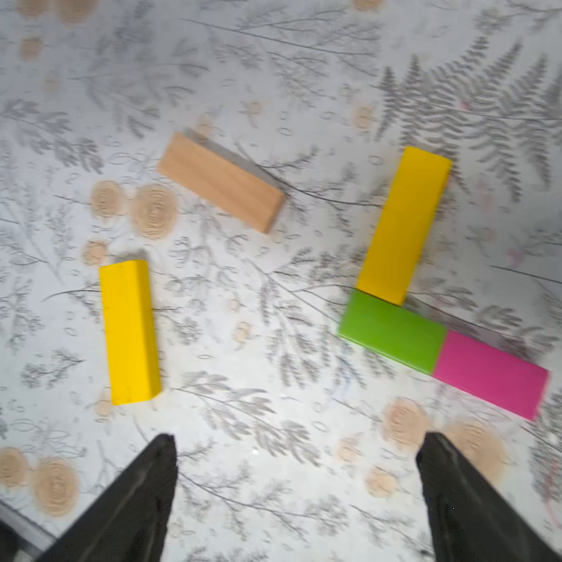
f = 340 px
the yellow block located at (404, 225) length estimate - 9.0 cm
the yellow block located at (404, 225) aperture needed - 3.1 cm
Euclidean the green block located at (393, 338)–the yellow block located at (404, 225) - 6.5 cm
